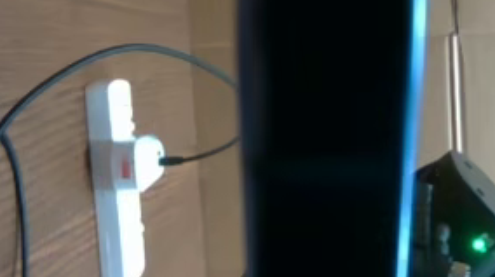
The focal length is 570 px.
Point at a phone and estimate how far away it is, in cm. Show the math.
Location: (332, 107)
Edges: (241, 114), (415, 114)
Size in the image = 415 − 241 = 174 px
Actual size ≈ 1.6 cm
Depth = focal length × actual size ÷ size in the image = 570 × 1.6 ÷ 174 = 5.2 cm
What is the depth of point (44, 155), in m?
0.463
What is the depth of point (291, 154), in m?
0.051
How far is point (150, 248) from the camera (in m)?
0.694
